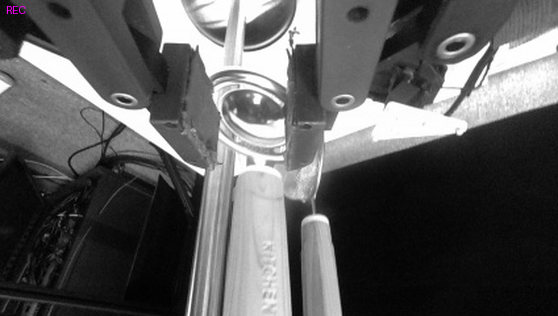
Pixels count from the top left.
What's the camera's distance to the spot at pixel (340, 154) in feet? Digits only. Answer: 4.5
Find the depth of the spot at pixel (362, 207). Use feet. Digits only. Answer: 4.0
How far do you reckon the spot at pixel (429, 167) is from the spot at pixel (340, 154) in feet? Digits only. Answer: 1.3
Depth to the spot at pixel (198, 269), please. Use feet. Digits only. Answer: 0.5
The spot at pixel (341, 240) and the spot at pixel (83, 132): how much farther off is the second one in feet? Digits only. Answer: 0.7
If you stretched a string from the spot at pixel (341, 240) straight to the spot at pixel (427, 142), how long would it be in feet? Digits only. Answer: 1.9
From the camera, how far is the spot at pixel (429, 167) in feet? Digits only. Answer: 3.9
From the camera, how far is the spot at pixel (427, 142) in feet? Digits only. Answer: 4.1
